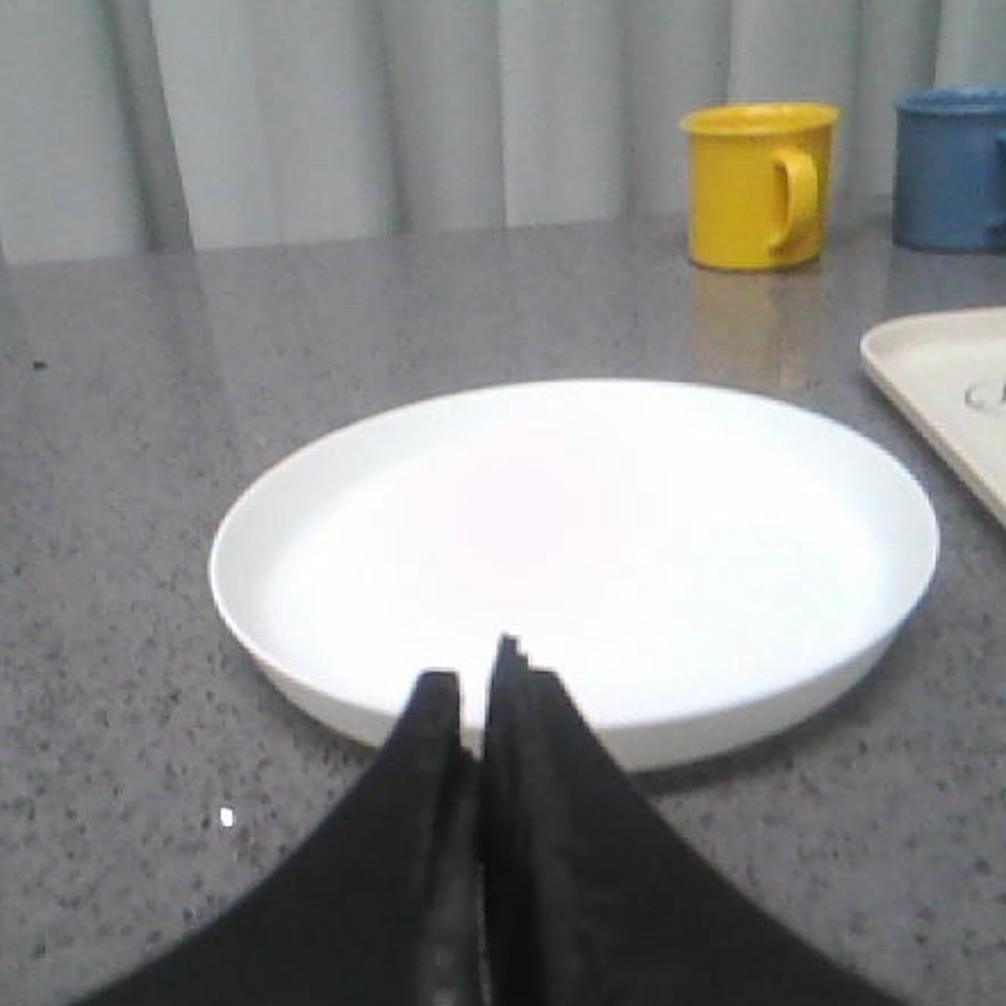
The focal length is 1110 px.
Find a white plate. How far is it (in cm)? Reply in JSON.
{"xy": [572, 549], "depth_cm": 31.3}
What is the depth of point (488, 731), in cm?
12.2
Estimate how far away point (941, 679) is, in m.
0.247
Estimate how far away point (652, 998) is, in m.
0.062
